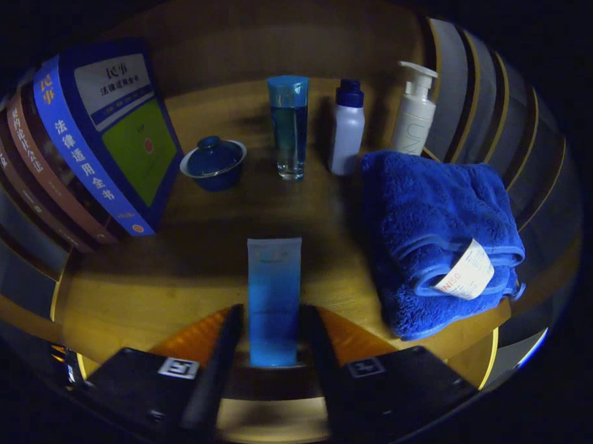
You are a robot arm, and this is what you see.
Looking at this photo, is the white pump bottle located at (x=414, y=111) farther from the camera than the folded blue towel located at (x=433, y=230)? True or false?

true

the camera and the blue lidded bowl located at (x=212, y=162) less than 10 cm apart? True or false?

false

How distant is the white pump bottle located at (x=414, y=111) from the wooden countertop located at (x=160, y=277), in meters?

0.330 m

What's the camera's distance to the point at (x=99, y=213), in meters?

0.156 m

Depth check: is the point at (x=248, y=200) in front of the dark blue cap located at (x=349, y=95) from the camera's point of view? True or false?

false

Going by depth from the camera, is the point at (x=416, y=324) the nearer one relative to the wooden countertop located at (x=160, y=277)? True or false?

true

